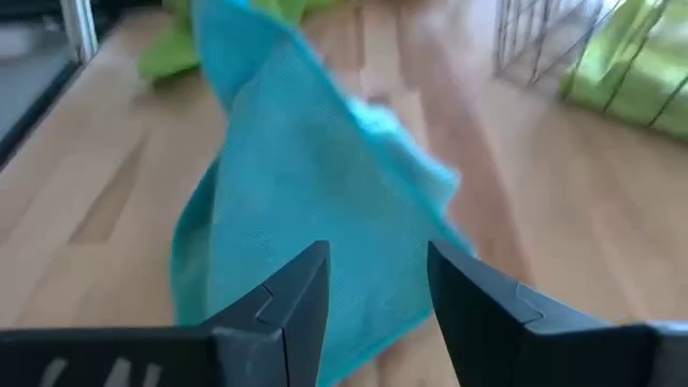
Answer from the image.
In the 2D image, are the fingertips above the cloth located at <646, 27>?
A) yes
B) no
B)
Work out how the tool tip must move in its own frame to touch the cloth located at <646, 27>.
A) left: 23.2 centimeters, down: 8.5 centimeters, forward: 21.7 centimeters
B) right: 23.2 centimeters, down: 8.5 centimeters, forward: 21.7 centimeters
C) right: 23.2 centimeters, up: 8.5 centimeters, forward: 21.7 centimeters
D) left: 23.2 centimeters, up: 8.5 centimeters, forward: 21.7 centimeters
C)
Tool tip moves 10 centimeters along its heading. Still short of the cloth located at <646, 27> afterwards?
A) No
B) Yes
B)
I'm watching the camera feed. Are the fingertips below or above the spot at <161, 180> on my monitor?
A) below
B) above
A)
